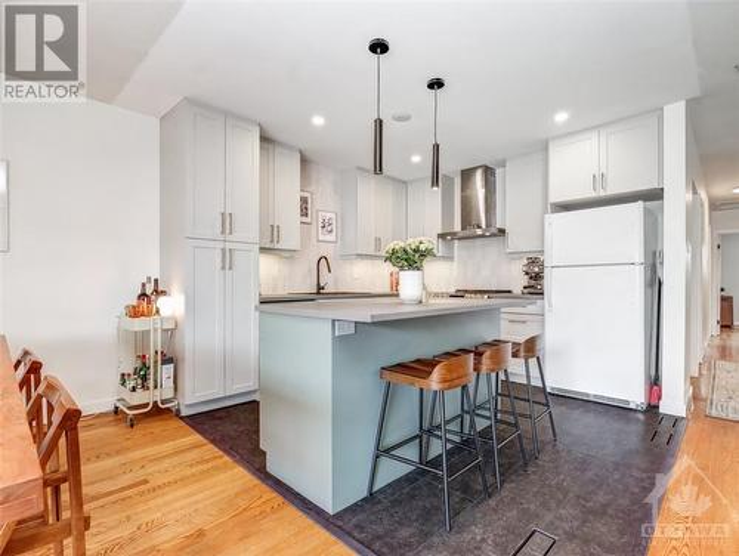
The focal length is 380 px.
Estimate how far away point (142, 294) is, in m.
3.100
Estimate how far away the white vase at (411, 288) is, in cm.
229.7
